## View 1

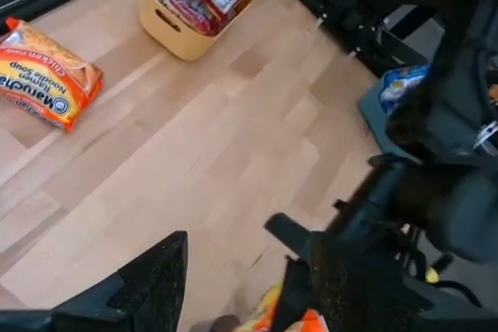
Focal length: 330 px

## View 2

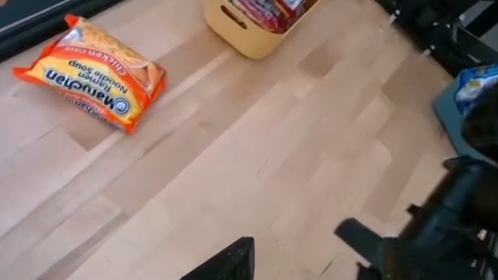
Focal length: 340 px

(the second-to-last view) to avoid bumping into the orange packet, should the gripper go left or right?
right

